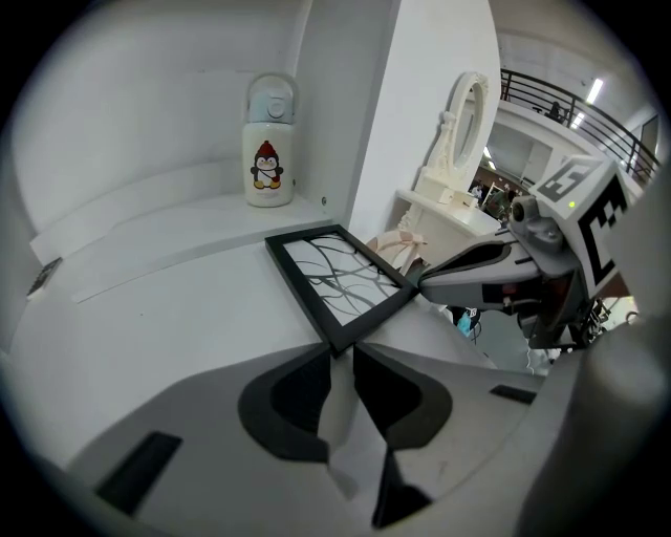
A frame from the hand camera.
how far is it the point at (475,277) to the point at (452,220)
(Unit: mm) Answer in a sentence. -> Measured point to point, the point at (475,277) and the point at (452,220) are 555 mm apart.
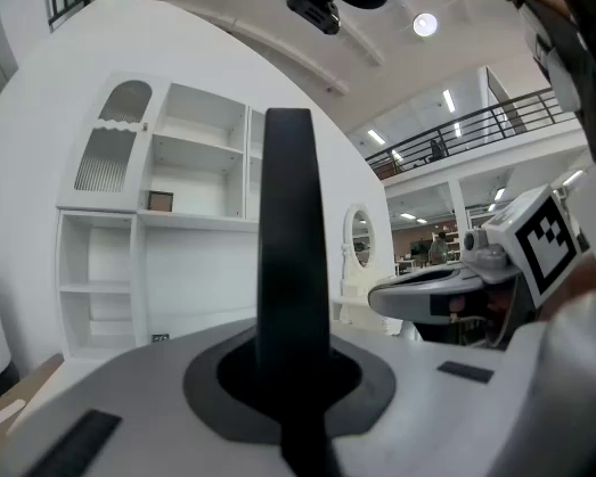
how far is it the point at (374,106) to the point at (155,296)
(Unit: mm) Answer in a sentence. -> Measured point to point, the point at (374,106) and the point at (155,296) are 5521 mm apart.
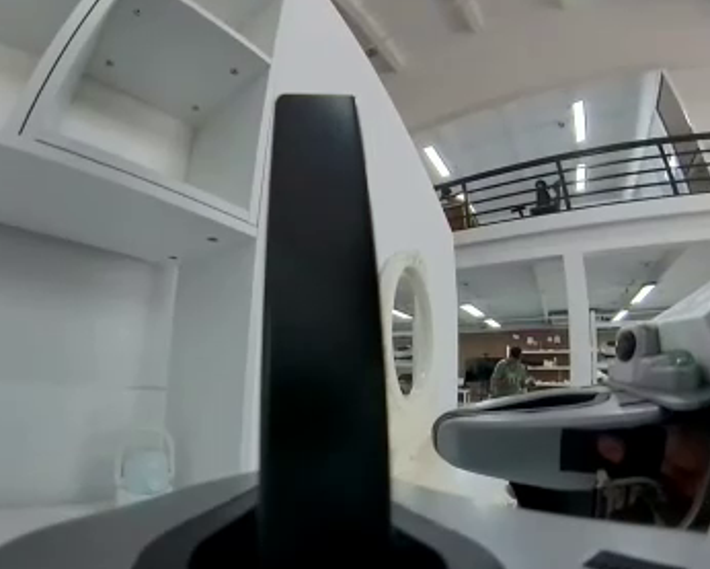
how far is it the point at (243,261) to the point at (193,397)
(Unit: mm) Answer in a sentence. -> Measured point to point, the point at (243,261) and the point at (193,397) are 223 mm apart.
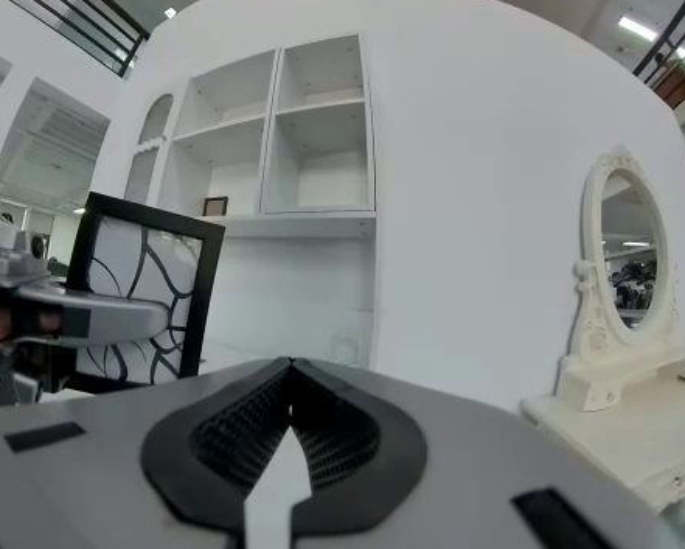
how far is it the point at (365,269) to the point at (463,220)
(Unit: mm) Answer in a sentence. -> Measured point to point, the point at (365,269) and the point at (463,220) are 340 mm apart.
